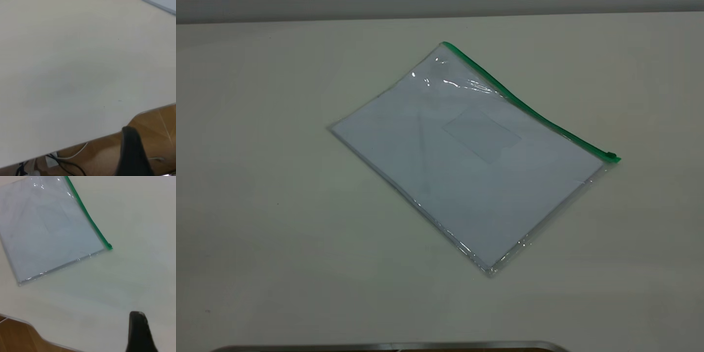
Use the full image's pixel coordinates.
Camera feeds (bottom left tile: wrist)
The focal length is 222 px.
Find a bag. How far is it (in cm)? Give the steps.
Location: (49, 231)
Endpoints: (0, 238), (84, 206)
Size in pixels = √((84 − 0)² + (238 − 206)²) = 90 px
Physical size ≈ 23.4 cm
Distance = focal length × physical size / size in pixels = 222 × 23.4 / 90 = 57.7 cm
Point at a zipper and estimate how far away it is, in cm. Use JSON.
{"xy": [87, 216], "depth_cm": 60.2}
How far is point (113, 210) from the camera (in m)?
0.621
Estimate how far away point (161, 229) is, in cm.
60.0
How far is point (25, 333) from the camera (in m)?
1.182
